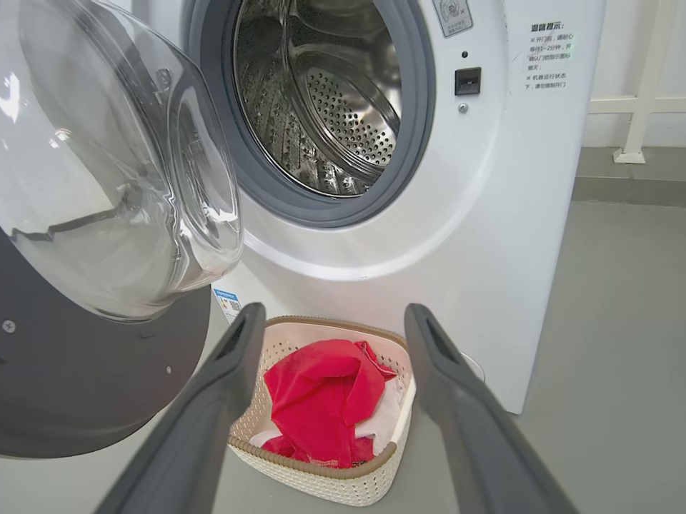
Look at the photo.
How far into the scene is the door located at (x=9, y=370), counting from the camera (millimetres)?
179 millimeters
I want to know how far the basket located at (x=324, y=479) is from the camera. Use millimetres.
396 millimeters
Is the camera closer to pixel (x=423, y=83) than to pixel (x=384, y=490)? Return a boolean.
true
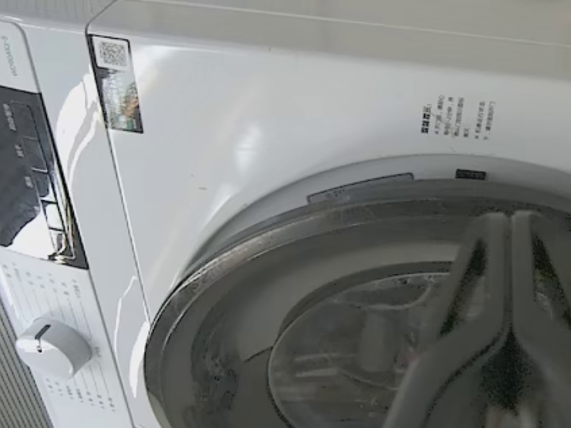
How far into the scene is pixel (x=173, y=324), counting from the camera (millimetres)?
512 millimeters
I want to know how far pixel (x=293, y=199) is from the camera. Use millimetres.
467 millimeters
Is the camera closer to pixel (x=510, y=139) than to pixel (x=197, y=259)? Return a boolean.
true
